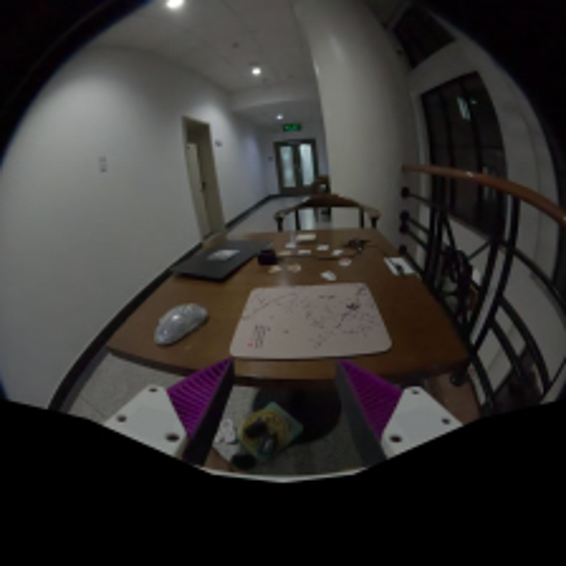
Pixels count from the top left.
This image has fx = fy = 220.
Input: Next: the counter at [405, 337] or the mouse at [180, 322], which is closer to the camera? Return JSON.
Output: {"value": "counter"}
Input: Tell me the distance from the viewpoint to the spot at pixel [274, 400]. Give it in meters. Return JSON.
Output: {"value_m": 1.026}
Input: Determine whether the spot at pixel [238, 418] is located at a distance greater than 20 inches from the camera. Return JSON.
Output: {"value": true}
